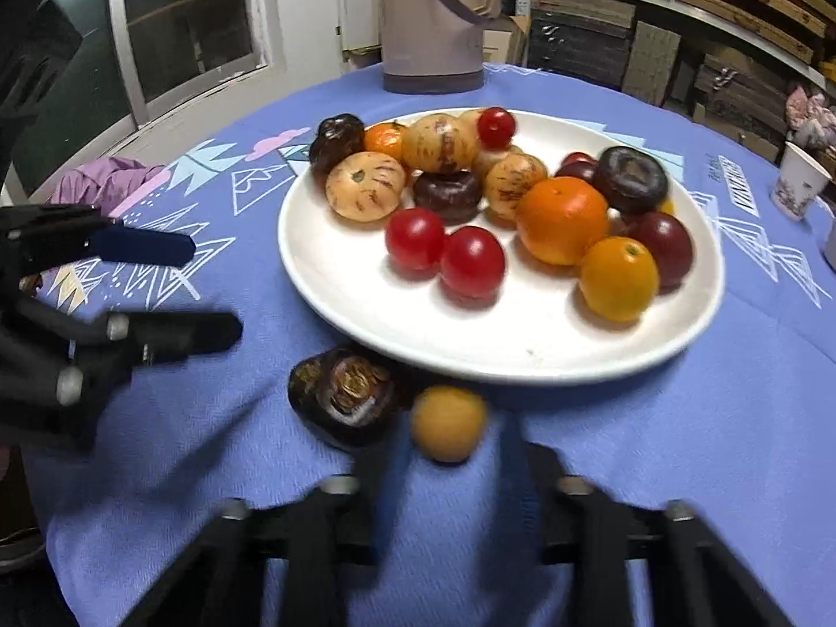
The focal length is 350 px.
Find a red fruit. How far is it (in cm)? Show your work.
Location: (472, 257)
Opposite edges: (465, 297), (482, 228)
Apparent span = sqrt((482 - 465)**2 + (297 - 228)**2) = 71 px
Actual span ~ 3.1 cm
Distance from the camera = focal length * actual span / apparent span = 350 * 3.1 / 71 = 15.3 cm
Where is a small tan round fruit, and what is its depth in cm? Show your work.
Location: (449, 416)
Opposite edges: (411, 415), (482, 433)
Apparent span = sqrt((482 - 411)**2 + (433 - 415)**2) = 73 px
Actual span ~ 2.5 cm
Distance from the camera = focal length * actual span / apparent span = 350 * 2.5 / 73 = 12.0 cm
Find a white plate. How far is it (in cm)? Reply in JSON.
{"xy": [539, 335], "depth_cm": 15.3}
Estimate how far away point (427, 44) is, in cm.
35.8
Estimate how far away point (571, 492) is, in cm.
7.5
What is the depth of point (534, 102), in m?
0.39
